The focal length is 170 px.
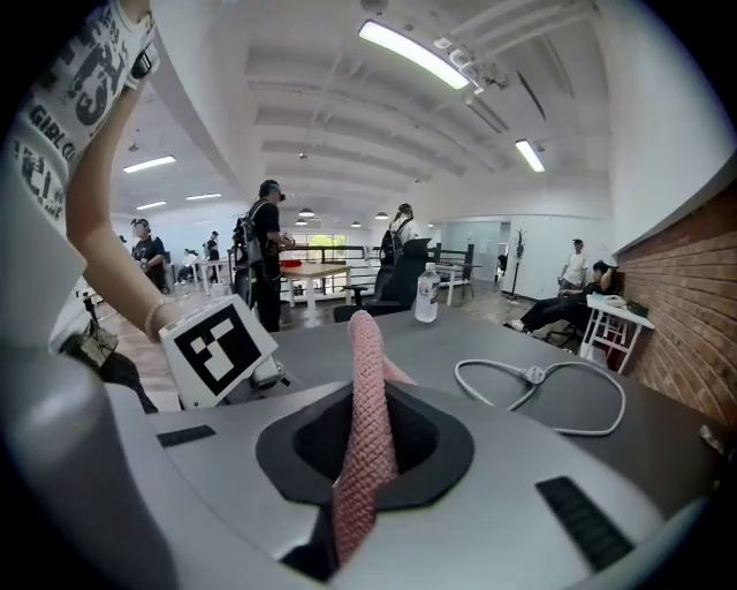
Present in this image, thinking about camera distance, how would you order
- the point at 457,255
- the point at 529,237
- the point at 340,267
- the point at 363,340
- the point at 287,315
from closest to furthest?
the point at 363,340, the point at 340,267, the point at 287,315, the point at 529,237, the point at 457,255

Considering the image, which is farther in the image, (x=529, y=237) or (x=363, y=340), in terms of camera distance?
(x=529, y=237)

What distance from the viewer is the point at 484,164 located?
11.083 feet

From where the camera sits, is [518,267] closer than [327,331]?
No

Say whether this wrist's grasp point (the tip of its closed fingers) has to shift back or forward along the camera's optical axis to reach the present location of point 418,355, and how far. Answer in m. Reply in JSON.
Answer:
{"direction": "forward", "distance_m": 0.288}

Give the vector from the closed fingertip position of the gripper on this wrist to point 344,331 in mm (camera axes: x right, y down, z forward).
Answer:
(-76, 64, 398)

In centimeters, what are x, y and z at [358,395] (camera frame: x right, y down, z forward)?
(-0.7, 5.3, 8.1)

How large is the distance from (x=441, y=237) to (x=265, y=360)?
6079mm

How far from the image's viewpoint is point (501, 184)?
3.573 m

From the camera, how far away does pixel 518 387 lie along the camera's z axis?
25.8 centimetres

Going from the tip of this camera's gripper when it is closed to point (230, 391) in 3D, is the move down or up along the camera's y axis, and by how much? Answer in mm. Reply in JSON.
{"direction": "down", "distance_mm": 30}

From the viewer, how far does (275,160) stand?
344.7 centimetres

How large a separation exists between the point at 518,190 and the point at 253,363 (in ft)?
18.543

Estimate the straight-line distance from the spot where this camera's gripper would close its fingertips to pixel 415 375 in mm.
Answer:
264

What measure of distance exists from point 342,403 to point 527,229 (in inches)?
210.15

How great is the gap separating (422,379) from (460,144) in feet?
14.510

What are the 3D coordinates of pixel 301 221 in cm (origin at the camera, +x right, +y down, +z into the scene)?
(-231.4, -227.8, 512.4)

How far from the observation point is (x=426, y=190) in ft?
16.913

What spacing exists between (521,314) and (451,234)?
3363 mm

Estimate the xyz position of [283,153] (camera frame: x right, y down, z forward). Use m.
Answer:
(-2.150, -3.351, 3.242)

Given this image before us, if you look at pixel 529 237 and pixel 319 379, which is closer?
pixel 319 379

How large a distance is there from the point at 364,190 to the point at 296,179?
7.320ft

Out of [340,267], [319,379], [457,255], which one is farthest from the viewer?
[457,255]

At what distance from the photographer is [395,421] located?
0.074 m

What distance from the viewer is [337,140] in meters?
3.096

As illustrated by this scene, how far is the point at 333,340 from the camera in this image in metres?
0.448

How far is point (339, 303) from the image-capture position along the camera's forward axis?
311.4cm
